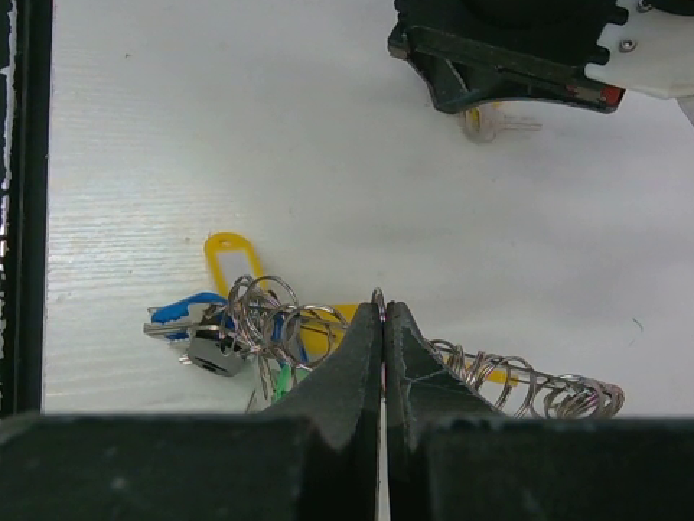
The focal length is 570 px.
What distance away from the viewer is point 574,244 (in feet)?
1.05

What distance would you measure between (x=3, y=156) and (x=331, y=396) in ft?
0.78

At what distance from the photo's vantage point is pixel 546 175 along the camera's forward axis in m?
0.33

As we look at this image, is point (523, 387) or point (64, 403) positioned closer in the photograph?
point (64, 403)

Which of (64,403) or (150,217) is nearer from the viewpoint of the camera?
(64,403)

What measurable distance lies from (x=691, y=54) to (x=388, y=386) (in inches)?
6.42

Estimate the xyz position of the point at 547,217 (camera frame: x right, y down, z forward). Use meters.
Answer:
(0.117, -0.025, 0.320)

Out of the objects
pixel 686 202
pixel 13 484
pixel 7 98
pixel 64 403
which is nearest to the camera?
pixel 13 484

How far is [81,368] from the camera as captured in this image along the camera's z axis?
9.60 inches

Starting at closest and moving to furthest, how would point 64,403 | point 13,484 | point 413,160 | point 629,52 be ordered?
point 13,484 < point 629,52 < point 64,403 < point 413,160

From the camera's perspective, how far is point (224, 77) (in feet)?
0.96

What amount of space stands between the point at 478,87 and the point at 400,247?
0.09 metres

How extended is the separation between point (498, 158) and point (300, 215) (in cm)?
12.3

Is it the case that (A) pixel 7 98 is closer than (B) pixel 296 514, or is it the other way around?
(B) pixel 296 514

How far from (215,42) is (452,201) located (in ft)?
0.49

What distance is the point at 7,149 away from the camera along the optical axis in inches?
10.18

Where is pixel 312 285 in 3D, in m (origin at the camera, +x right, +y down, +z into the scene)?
(-0.016, 0.012, 0.276)

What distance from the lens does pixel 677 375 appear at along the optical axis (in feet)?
1.03

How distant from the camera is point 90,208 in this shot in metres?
0.26

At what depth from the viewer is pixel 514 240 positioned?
31.0 centimetres

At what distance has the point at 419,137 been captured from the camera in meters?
0.31

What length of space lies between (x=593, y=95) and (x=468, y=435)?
19.9 centimetres

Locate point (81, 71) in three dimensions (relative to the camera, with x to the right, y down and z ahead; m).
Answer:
(-0.126, -0.091, 0.276)
